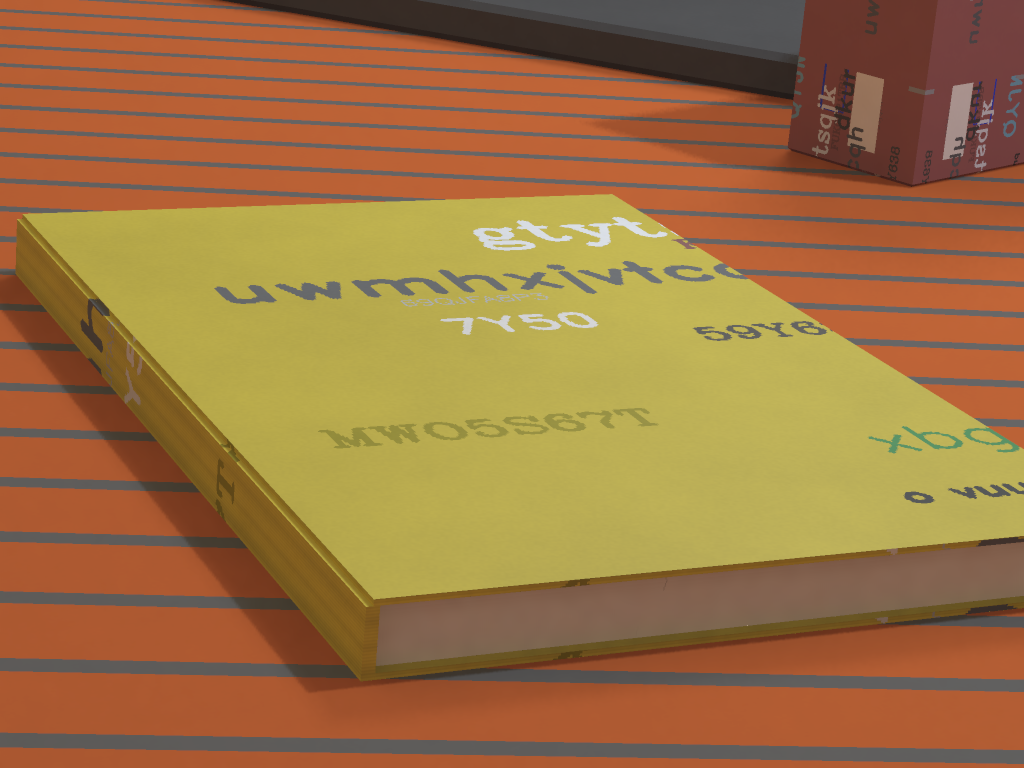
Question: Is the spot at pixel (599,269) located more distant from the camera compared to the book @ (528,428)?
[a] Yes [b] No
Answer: a

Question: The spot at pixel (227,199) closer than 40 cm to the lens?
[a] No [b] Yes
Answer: a

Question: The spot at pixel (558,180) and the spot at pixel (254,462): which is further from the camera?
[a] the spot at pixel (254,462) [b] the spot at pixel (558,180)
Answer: b

